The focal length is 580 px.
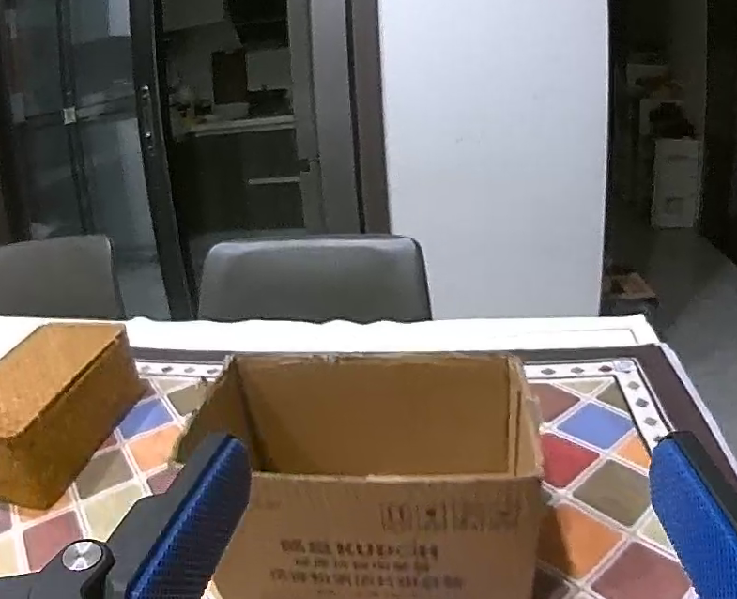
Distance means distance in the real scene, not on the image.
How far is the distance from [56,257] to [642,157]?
3406mm

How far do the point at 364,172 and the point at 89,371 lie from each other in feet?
3.490

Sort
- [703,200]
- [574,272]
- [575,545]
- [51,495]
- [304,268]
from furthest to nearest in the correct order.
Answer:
[703,200]
[574,272]
[304,268]
[51,495]
[575,545]

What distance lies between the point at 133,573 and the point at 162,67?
186.0 centimetres

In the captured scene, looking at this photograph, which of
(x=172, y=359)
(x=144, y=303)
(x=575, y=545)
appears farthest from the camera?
(x=144, y=303)

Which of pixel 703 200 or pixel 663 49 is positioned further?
pixel 663 49

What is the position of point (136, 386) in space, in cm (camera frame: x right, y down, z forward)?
(-29.9, 11.2, 69.7)

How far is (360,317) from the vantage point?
0.873 meters

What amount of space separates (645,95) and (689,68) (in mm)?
398

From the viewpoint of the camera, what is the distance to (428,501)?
31.5 centimetres

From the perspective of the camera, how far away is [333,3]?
1479 millimetres

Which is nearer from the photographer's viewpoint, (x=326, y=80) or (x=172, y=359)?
(x=172, y=359)

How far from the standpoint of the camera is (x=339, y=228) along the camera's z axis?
177.0 centimetres

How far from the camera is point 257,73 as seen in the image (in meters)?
3.708

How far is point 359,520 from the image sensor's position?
0.330 meters

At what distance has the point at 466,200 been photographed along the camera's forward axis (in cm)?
150.3

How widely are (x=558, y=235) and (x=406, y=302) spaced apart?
804 millimetres

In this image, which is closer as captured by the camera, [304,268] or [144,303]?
[304,268]

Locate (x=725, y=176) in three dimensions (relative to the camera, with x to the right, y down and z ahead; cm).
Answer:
(204.5, -70.9, 283.8)

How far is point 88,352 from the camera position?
2.044ft

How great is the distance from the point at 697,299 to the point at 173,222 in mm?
2240

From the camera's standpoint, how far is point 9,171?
1.833 metres

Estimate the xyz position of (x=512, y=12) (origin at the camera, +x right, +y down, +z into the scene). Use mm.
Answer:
(342, -717, 1288)
